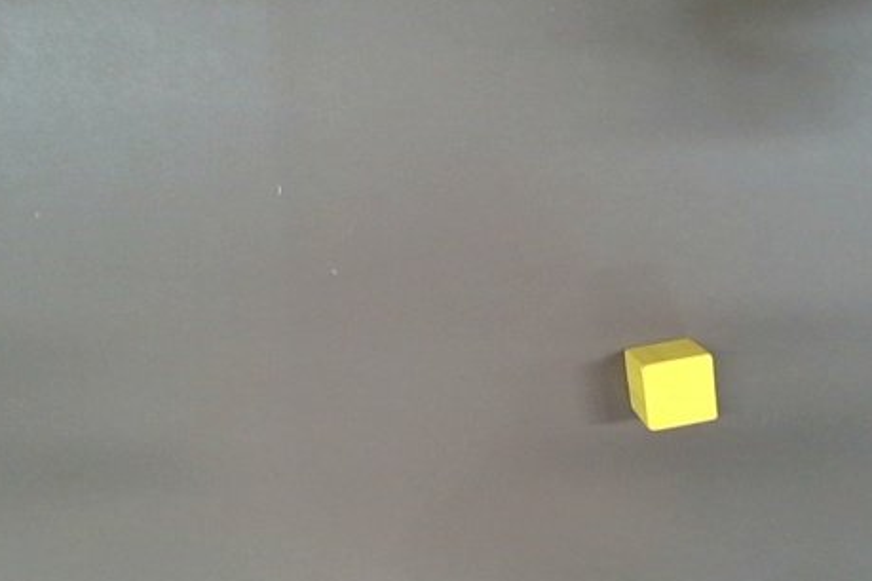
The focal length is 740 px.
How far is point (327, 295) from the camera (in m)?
0.533
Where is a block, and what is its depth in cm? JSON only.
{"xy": [671, 386], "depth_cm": 50.7}
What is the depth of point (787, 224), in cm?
52.0
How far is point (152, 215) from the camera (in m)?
0.515
